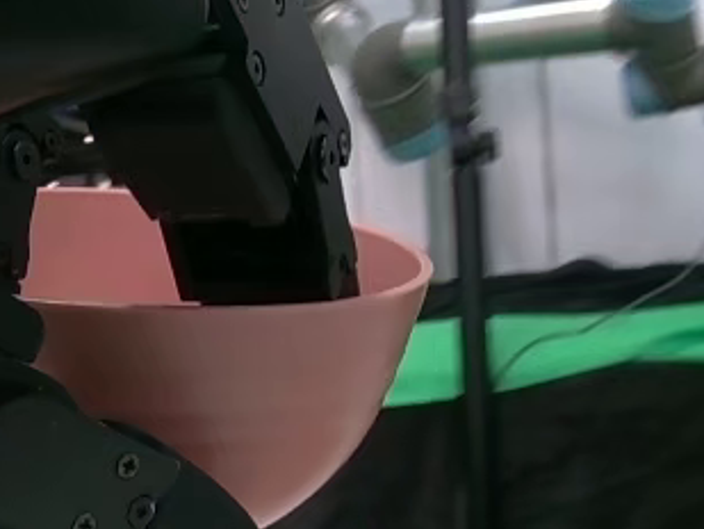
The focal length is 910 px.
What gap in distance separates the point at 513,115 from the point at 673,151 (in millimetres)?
310

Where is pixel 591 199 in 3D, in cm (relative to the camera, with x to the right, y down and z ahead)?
(46.2, -12.7, 185.7)

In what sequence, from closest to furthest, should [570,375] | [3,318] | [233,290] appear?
[3,318] < [233,290] < [570,375]

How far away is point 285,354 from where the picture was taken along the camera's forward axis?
0.131m

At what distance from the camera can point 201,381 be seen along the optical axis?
127mm

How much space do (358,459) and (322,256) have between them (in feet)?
2.000

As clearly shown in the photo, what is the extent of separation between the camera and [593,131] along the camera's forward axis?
73.11 inches

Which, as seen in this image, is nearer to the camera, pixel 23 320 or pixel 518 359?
pixel 23 320

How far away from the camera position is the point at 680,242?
185.5 cm

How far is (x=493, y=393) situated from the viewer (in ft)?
2.365

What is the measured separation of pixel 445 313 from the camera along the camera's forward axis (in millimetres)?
1010

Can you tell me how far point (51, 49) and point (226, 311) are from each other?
58 mm

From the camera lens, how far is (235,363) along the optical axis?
0.419ft

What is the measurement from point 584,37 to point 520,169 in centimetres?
73.5

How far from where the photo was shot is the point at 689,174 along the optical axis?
1.853 meters

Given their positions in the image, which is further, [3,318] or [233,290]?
[233,290]

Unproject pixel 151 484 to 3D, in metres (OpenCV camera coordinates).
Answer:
(-0.026, 0.028, 0.114)

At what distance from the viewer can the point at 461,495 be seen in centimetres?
73.0

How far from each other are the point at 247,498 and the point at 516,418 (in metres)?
0.650

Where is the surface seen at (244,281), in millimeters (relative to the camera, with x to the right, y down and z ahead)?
(-18, 3, 148)

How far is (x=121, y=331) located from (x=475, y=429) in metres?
0.619

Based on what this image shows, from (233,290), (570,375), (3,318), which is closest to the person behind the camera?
(3,318)
